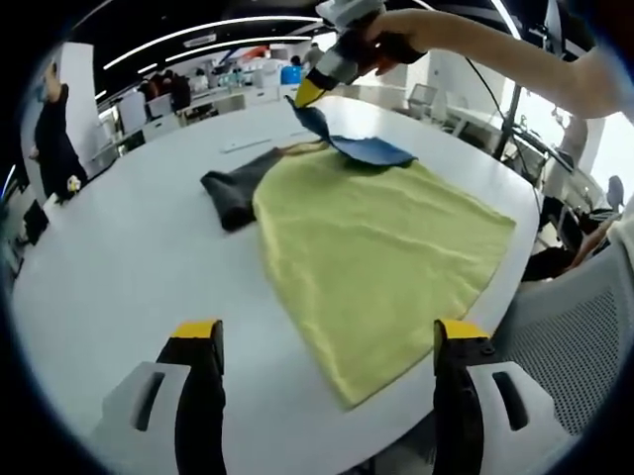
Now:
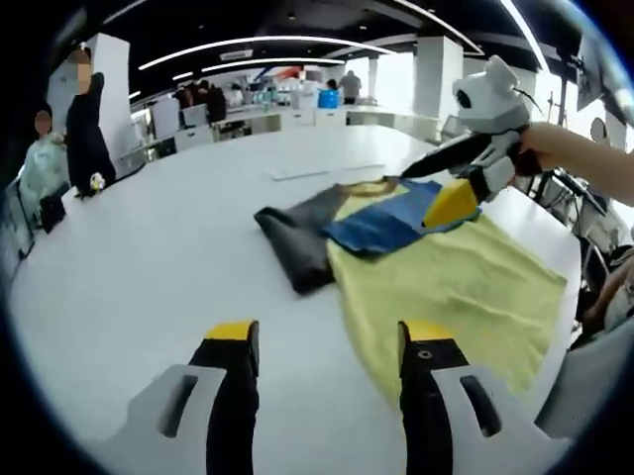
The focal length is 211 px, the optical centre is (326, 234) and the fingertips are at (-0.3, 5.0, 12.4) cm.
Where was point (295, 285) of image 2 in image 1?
[225, 226]
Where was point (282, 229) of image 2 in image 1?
[221, 186]
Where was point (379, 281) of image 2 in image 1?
[296, 218]
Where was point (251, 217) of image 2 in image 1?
[198, 182]
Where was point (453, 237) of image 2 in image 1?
[376, 180]
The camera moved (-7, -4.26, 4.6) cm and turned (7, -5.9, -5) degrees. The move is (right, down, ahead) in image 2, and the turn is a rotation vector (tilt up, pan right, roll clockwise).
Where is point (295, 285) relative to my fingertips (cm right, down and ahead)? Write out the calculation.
Match in image 1: (225, 226)
Lens distortion: too large to triangulate
Depth by eye ~ 21.3 cm
Right of the camera ~ -3.2 cm
Down from the camera ~ 5.3 cm
Offset = (right, down, depth) - fingertips = (-3.2, 5.3, 21.3) - (-0.3, 5.0, 12.4) = (-2.9, 0.3, 8.9) cm
If I closed now, would that point be between the fingertips? no
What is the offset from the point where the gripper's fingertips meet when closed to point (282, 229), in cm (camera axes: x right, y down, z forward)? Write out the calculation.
Match in image 1: (221, 186)
Lens distortion: too large to triangulate
Depth by eye ~ 27.1 cm
Right of the camera ~ -5.7 cm
Down from the camera ~ -0.8 cm
Offset = (right, down, depth) - fingertips = (-5.7, -0.8, 27.1) - (-0.3, 5.0, 12.4) = (-5.4, -5.8, 14.7) cm
If I closed now, would that point be between the fingertips? no
